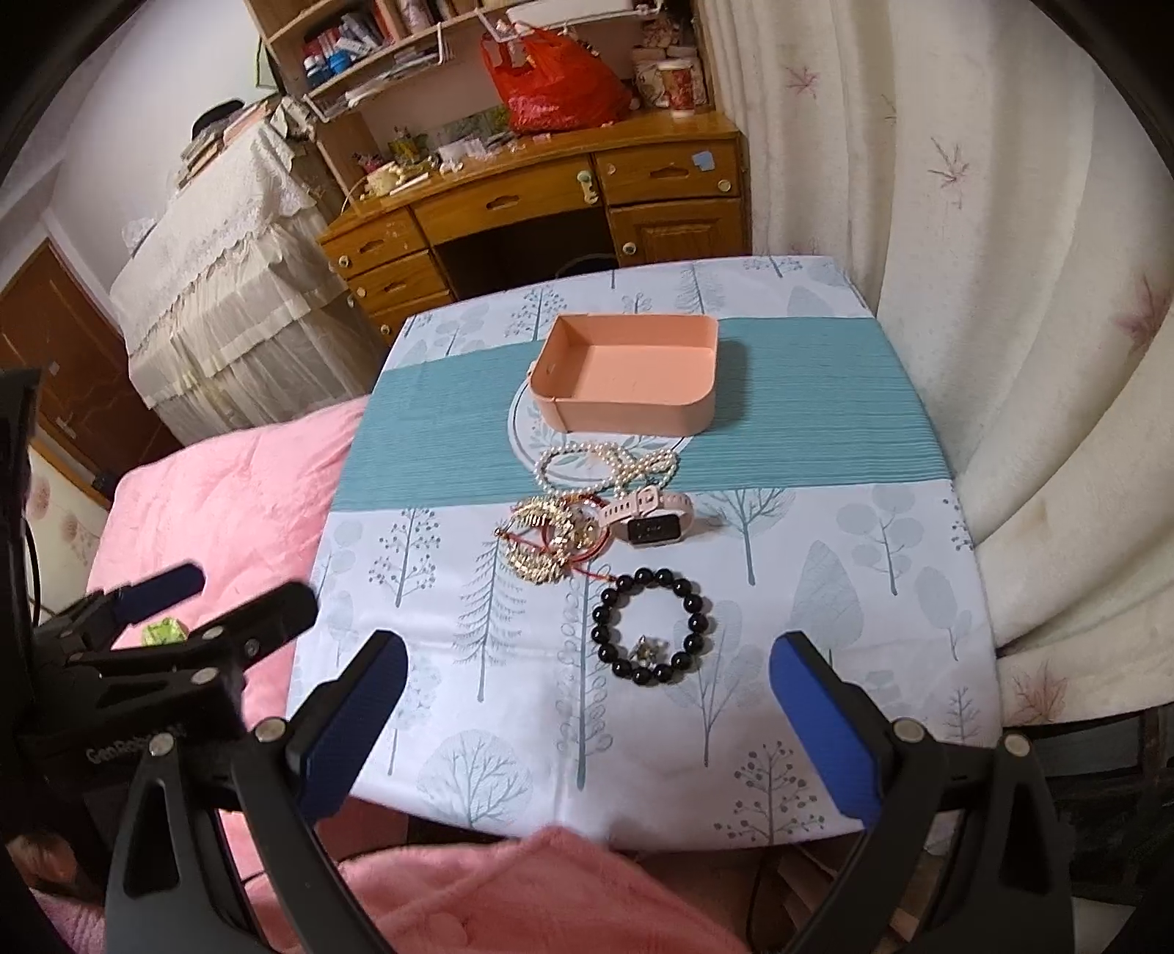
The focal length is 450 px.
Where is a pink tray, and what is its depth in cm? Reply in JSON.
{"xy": [605, 372], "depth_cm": 46.6}
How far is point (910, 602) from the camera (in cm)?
28.0
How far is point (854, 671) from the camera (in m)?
0.270
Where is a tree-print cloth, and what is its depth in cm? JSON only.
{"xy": [511, 730], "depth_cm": 31.1}
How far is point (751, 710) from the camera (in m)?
0.278
